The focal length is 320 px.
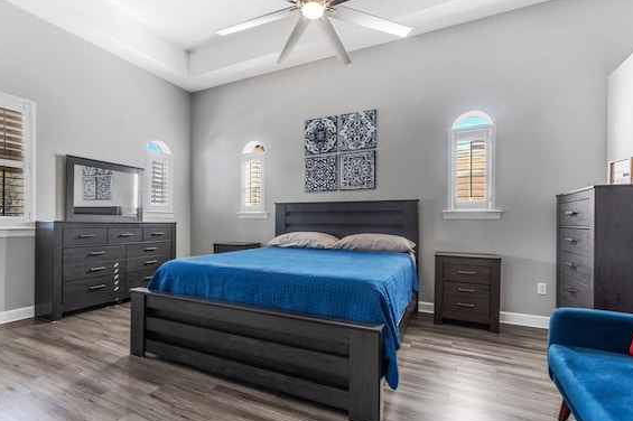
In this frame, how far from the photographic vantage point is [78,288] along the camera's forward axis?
3.48 meters

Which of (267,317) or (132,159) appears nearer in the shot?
(267,317)

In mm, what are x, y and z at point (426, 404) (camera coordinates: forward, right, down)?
(1839, 650, 1151)

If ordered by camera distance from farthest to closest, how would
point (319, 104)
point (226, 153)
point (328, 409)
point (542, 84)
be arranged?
point (226, 153) → point (319, 104) → point (542, 84) → point (328, 409)

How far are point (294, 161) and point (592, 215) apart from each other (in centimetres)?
336

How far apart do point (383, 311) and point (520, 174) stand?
101 inches

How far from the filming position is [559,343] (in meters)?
1.65

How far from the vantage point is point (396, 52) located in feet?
12.9

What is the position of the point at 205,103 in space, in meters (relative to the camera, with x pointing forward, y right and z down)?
(5.43, -1.89, -1.82)

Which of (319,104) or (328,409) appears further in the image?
(319,104)

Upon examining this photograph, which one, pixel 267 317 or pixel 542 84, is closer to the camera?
pixel 267 317

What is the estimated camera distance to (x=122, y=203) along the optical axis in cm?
433

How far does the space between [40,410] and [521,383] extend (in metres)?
2.93

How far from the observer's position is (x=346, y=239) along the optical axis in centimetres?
362

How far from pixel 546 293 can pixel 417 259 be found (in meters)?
1.29

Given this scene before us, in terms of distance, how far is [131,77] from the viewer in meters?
4.57

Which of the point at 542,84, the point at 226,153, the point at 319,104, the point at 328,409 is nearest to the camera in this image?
the point at 328,409

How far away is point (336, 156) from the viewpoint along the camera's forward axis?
168 inches

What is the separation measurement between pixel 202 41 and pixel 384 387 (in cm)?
493

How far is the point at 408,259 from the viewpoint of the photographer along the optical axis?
9.97 feet

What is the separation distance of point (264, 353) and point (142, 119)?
4.22 metres

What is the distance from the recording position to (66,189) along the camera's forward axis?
12.4ft

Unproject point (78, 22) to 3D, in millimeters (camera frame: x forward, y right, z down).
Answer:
(3654, -2702, -2132)
